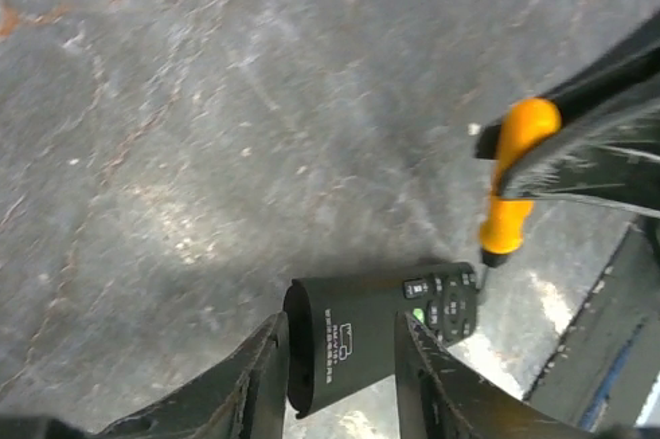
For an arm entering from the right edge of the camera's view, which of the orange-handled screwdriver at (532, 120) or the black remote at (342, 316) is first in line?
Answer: the orange-handled screwdriver
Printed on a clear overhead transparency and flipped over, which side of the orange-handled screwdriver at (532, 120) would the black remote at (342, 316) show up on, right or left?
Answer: right
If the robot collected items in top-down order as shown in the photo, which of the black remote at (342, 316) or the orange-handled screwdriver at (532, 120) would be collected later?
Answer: the black remote
